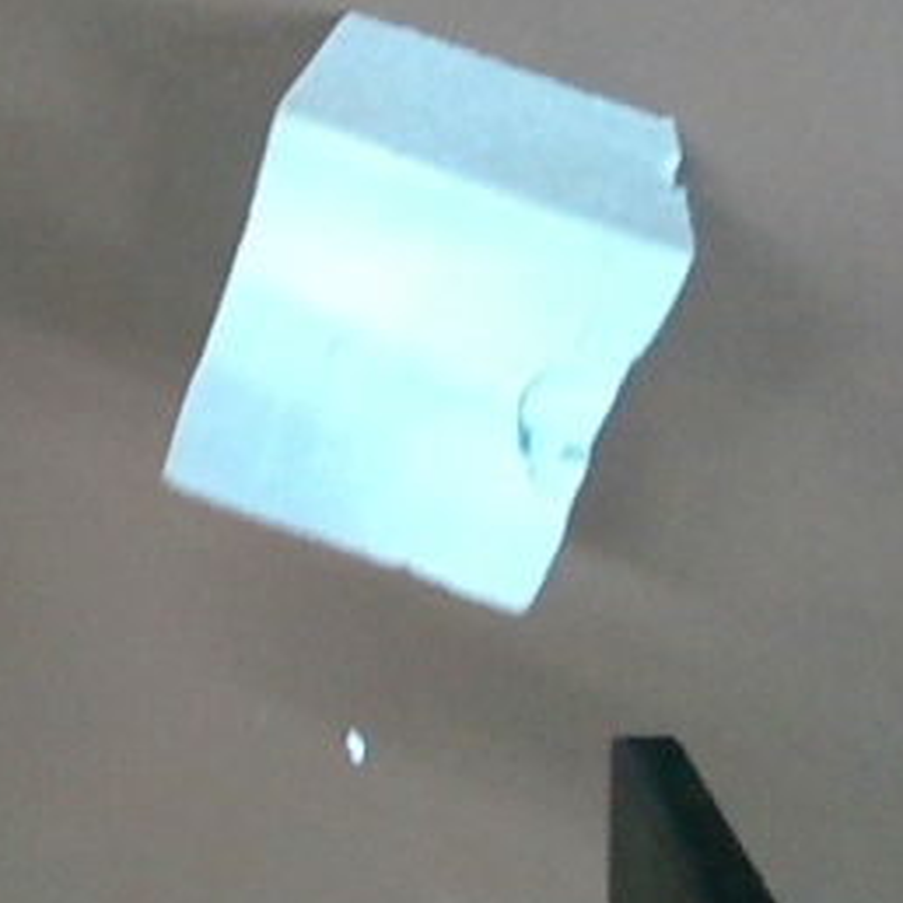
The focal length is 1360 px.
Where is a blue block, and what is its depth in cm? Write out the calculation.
Position in the image: (463, 257)
Edges: (242, 244), (622, 378)
Apparent size = sqrt((622 - 242)**2 + (378 - 244)**2) = 403 px
Real size ~ 5.4 cm
Depth = focal length * real size / apparent size = 1360 * 5.4 / 403 = 18.2 cm
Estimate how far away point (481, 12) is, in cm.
22.4
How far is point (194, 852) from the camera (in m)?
0.313
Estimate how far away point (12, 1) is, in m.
0.238
